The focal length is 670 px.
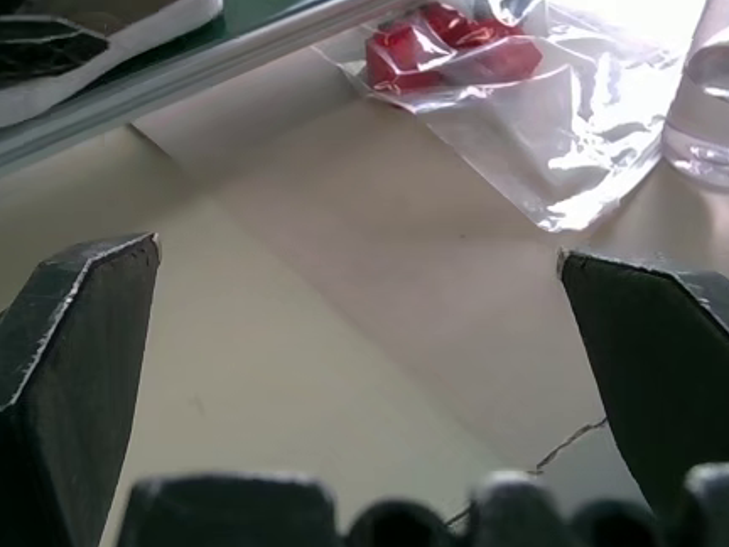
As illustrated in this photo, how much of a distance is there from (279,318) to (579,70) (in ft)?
0.797

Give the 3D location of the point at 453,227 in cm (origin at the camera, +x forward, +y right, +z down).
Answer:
(32.6, 4.2, -2.3)

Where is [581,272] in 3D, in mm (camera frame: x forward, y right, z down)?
(100, 31, 0)

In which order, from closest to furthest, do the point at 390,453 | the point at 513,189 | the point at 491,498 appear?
the point at 491,498 < the point at 390,453 < the point at 513,189

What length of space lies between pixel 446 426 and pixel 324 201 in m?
0.142

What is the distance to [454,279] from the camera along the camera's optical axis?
30.2 centimetres

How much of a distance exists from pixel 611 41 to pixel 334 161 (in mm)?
199

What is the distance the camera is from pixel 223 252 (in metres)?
0.323

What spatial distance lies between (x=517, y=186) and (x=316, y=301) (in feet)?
0.398

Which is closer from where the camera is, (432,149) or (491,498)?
(491,498)

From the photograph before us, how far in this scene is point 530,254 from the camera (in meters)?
0.310

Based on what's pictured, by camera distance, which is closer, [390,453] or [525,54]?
[390,453]

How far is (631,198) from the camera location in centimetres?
33.4

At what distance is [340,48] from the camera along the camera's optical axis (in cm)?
43.4

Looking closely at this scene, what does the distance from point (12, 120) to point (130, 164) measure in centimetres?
8.8

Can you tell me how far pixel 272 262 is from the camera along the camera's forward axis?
0.317 metres

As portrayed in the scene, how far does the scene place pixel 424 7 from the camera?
0.404 m

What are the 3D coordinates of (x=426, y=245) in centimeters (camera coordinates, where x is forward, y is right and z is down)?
(31.8, 2.9, -1.3)

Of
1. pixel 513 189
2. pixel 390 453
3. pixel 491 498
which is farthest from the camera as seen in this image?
pixel 513 189

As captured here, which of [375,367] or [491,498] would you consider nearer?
[491,498]

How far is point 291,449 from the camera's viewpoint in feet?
0.811

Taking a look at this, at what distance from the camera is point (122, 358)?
0.083 metres

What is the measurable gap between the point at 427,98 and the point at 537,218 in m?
0.105
